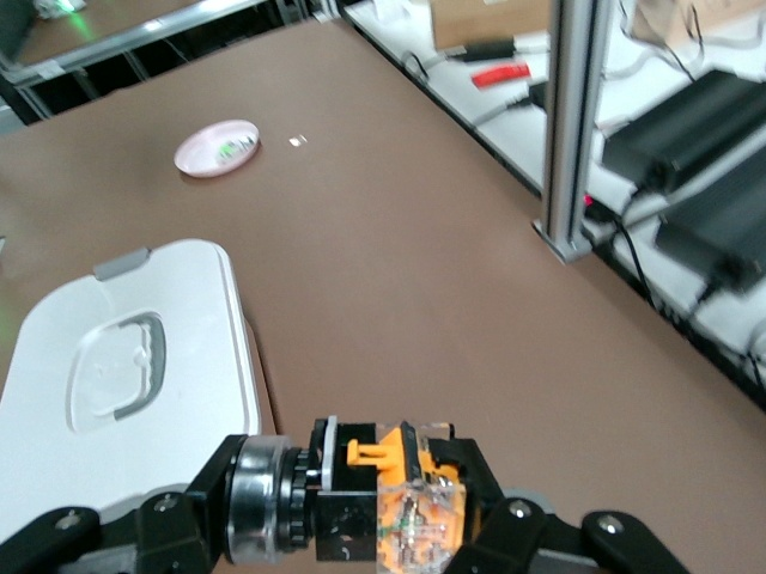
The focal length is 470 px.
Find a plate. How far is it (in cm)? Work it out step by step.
Pixel: (222, 146)
Endpoints: (178, 168), (258, 129)
Size in the image = √((258 - 178)² + (168 - 129)²) = 89 px
Physical size ≈ 18.4 cm
Depth = focal length · physical size / size in the image = 470 · 18.4 / 89 = 97.2 cm
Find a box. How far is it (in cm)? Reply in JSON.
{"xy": [461, 23], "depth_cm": 105.6}
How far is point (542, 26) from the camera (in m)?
1.05
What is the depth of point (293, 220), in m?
0.79
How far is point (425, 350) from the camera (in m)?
0.56
